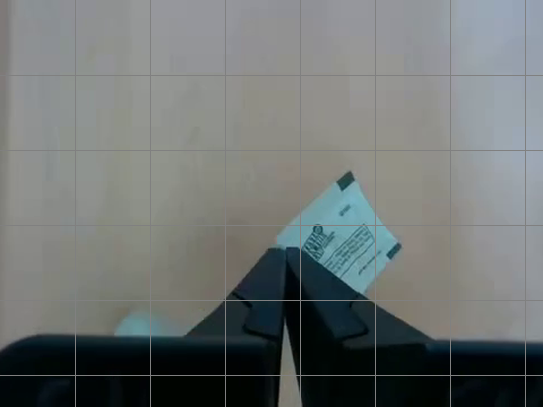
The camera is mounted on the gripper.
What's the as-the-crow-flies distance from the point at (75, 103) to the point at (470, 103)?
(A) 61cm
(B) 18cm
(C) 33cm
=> B
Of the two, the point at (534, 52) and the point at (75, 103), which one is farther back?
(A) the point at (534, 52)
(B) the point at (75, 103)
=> A
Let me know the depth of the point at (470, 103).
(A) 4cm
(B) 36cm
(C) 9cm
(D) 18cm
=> D
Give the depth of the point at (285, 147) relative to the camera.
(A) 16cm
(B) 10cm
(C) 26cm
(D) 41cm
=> A
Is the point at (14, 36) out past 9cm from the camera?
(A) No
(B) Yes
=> B
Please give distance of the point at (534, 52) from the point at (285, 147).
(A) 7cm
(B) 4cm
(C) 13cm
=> C
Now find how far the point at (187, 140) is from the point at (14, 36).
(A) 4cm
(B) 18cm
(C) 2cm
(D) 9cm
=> D
